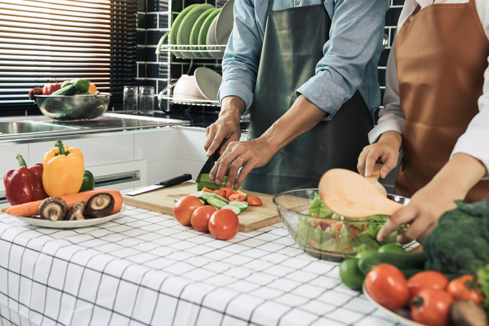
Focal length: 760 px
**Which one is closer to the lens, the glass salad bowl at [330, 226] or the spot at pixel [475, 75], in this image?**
The glass salad bowl at [330, 226] is closer.

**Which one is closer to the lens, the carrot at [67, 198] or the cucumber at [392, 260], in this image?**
The cucumber is closer.

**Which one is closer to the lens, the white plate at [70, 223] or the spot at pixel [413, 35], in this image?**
The white plate at [70, 223] is closer.

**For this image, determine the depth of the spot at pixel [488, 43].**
I'd estimate 1.61 m.

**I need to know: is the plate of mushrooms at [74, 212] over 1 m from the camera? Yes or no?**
yes

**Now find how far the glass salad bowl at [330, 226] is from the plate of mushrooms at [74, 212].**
About 0.52 m apart.

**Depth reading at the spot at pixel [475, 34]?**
Maybe 1.62 m.

